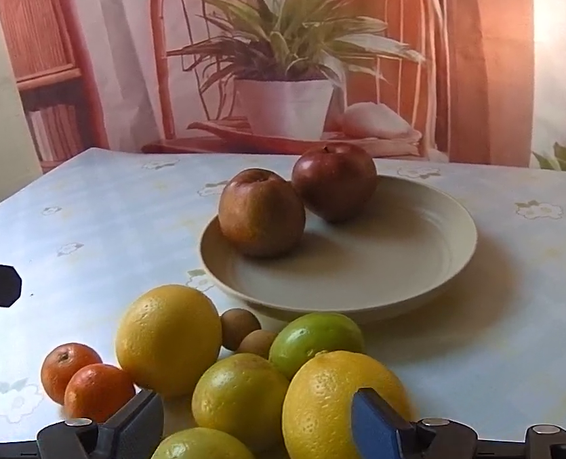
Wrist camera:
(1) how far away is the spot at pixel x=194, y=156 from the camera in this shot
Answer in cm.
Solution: 61.5
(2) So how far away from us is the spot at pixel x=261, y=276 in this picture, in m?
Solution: 0.348
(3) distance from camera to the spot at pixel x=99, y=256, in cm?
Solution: 41.5
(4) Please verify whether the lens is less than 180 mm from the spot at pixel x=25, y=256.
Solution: no
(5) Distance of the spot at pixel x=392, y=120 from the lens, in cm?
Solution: 62.8
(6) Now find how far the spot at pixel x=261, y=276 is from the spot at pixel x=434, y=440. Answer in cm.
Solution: 26.4
